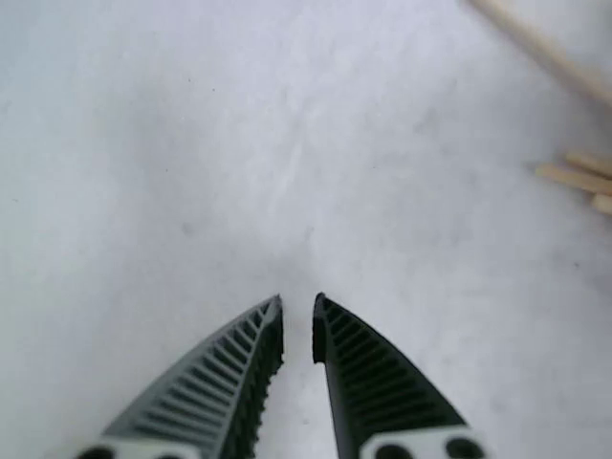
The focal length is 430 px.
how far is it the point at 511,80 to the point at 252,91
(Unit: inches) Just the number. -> 3.9
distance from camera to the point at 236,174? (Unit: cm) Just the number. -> 17.6
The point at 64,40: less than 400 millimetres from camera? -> Yep
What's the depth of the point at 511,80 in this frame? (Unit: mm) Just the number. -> 158
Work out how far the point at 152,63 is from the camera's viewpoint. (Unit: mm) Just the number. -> 196
